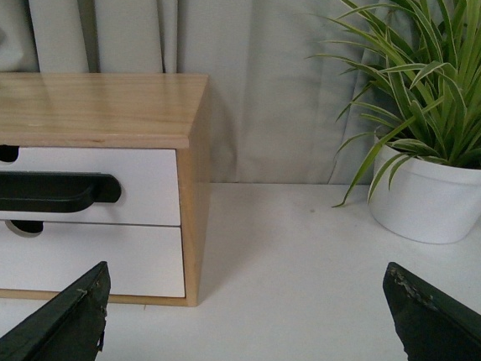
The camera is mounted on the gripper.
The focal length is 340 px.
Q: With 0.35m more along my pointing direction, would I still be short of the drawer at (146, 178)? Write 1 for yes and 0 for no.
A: 0
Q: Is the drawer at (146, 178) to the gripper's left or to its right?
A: left
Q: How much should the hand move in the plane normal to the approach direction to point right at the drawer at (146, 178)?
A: 0.067m to the left, 0.066m down
